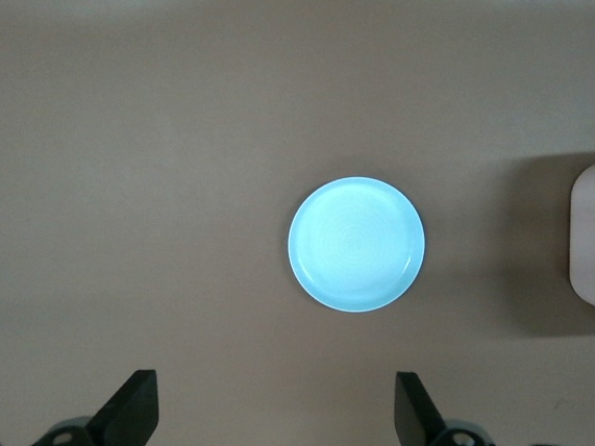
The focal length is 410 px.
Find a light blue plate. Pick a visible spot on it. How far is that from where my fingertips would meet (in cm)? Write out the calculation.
Where the fingertips would meet: pixel (275, 394), depth: about 16.4 cm
Light blue plate: pixel (356, 238), depth: about 56.3 cm
Forward = object depth - fingertip depth = 56.3 - 16.4 = 39.9 cm
Right of the fingertips: about 8.8 cm
Down from the fingertips: about -6.8 cm
Distance = sqrt(forward^2 + right^2 + down^2) = sqrt(39.9^2 + 8.8^2 + (-6.8)^2) = 41.4 cm
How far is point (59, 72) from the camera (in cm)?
55.1
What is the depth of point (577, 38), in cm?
53.1
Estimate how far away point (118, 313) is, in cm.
58.8
